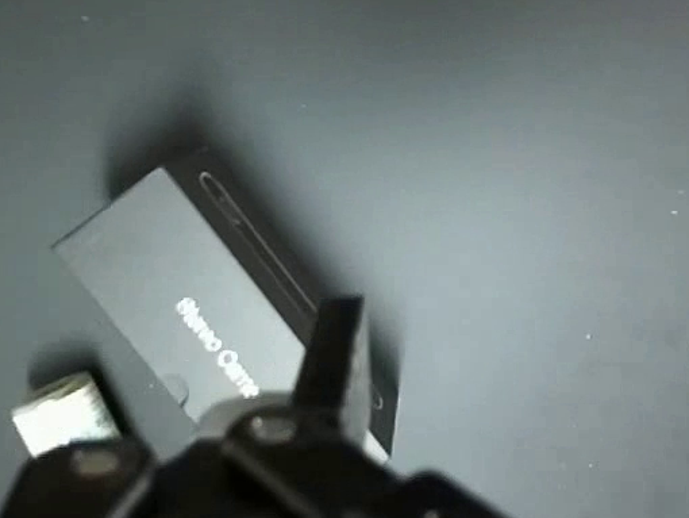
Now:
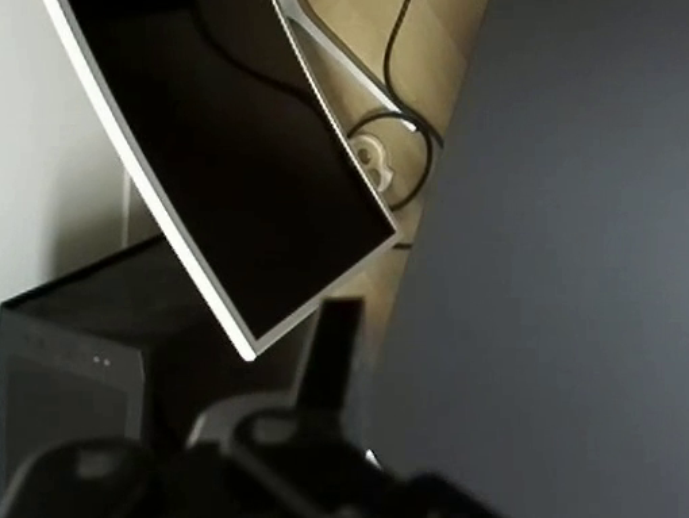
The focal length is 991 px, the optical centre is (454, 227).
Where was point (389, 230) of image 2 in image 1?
out of view
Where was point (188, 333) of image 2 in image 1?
out of view
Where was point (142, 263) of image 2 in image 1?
out of view
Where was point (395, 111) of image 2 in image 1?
out of view
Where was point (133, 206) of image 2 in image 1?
out of view
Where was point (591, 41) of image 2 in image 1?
out of view
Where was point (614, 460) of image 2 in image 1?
out of view
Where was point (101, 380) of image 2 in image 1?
out of view
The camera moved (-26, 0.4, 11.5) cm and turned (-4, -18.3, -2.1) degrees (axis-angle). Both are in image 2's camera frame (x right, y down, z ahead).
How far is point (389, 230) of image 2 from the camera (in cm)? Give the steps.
Match in image 1: out of view, so can't triangulate
Estimated depth ≈ 144.8 cm
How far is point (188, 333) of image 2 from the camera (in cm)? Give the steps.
Match in image 1: out of view, so can't triangulate
Estimated depth ≈ 119.5 cm
